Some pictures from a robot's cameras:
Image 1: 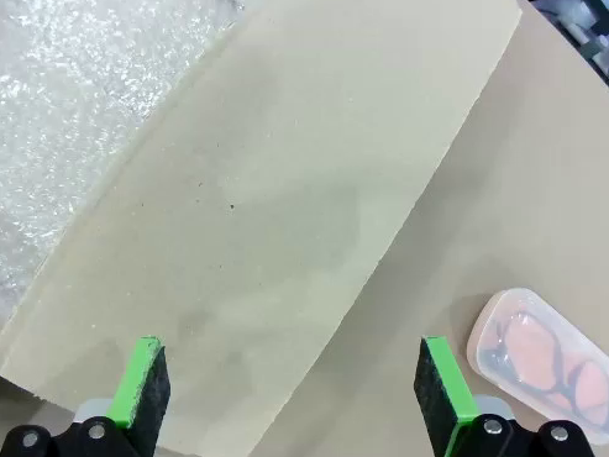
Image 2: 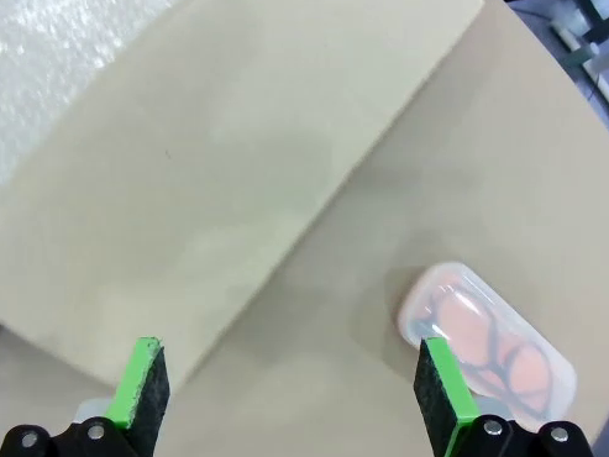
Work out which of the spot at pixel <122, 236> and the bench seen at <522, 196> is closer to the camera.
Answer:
spot at pixel <122, 236>
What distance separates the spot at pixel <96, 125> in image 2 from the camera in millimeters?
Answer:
159
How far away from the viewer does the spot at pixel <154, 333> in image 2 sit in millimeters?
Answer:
203
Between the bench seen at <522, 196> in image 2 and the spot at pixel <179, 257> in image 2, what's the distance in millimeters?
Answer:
255
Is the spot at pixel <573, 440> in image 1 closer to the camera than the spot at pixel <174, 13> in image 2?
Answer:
Yes.
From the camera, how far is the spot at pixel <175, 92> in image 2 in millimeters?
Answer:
174
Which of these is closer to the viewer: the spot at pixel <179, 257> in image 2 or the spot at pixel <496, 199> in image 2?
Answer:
spot at pixel <179, 257> in image 2
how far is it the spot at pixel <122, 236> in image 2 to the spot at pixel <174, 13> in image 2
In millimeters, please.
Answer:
95
